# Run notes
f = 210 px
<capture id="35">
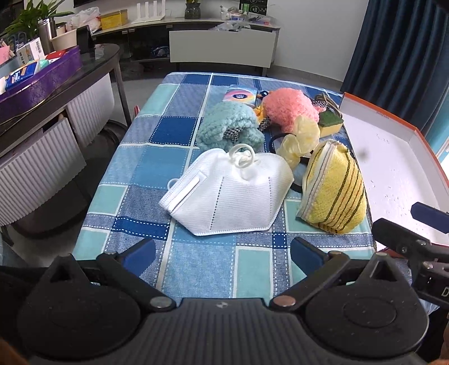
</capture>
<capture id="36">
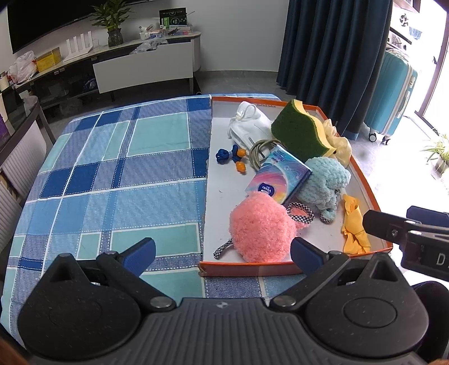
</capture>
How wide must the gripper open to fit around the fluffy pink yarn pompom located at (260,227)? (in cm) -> 7.3
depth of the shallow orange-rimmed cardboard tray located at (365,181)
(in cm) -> 25.9
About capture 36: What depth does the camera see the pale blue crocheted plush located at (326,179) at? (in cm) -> 22.5
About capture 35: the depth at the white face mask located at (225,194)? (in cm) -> 18.2
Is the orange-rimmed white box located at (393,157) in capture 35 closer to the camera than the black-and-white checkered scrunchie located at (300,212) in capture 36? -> nope
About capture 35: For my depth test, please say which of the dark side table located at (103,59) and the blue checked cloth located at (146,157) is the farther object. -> dark side table
